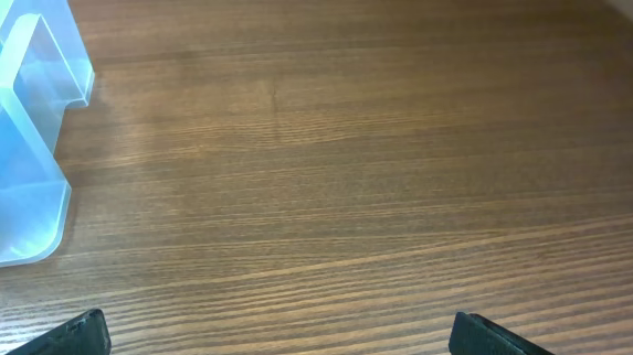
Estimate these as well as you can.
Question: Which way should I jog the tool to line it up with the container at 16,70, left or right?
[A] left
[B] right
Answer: A

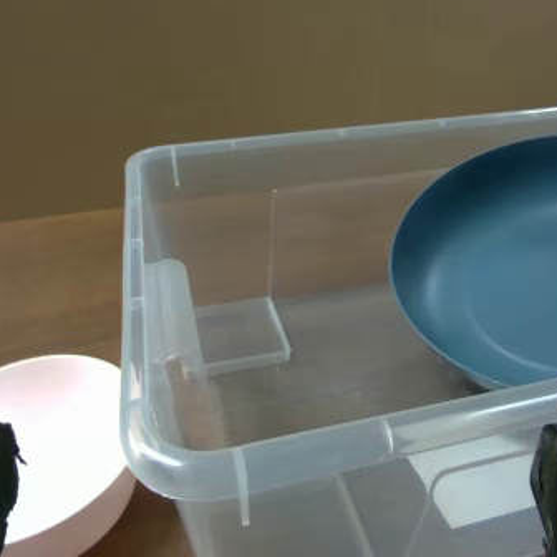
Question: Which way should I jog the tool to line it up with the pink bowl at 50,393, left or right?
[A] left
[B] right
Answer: A

